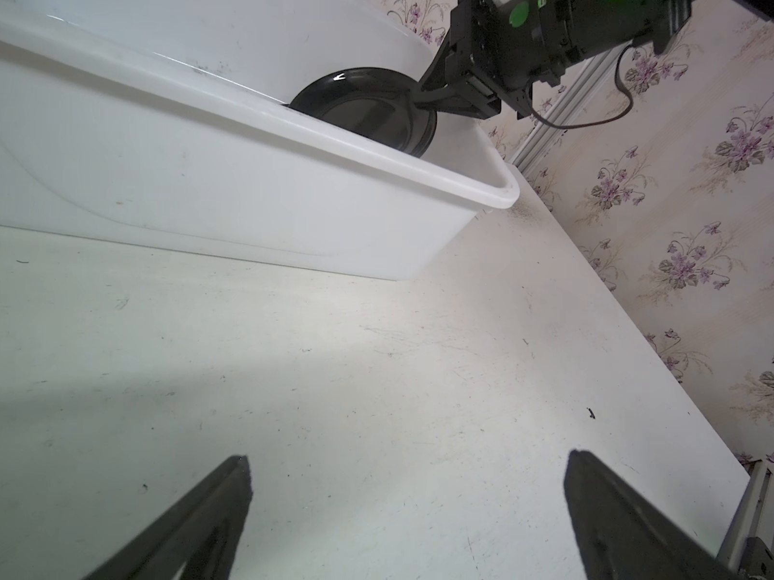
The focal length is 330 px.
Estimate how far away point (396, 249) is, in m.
0.300
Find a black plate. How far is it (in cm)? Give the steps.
Pixel: (361, 99)
Edge pixels: (317, 79), (436, 125)
Span in the image = √((436 − 317)² + (125 − 79)²) = 128 px
Actual span ≈ 12.9 cm
Distance from the camera = focal length × actual span / span in the image = 330 × 12.9 / 128 = 33.3 cm
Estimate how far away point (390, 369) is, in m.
0.289
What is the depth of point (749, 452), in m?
0.575
